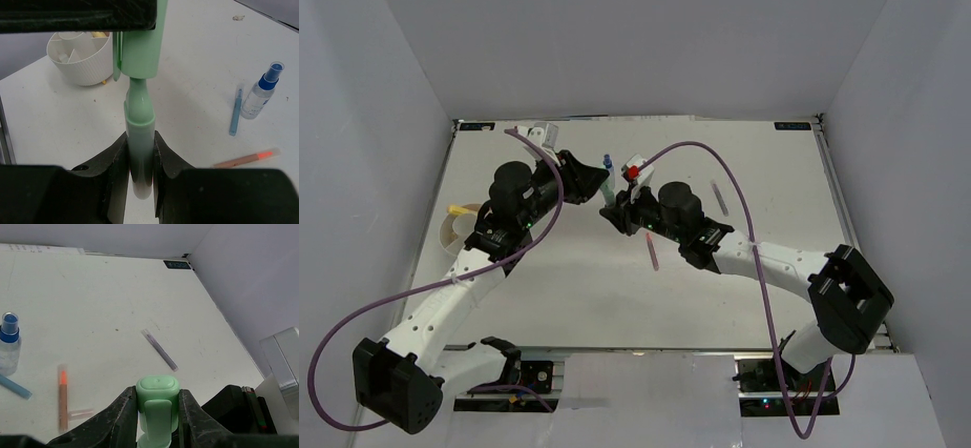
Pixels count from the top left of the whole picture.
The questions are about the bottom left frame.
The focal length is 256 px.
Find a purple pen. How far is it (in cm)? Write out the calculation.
Location: (160, 350)
Opposite edges: (143, 330), (176, 370)
Size in the image = √((176 - 143)² + (370 - 330)²) = 52 px
Physical size ≈ 12.0 cm
Depth = focal length · physical size / size in the image = 256 · 12.0 / 52 = 59.1 cm
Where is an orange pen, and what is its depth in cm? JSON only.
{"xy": [63, 396], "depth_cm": 41.7}
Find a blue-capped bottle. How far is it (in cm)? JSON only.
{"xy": [7, 345], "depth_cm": 33.2}
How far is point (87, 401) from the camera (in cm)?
44.1
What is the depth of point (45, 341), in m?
0.454
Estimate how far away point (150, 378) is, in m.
0.138
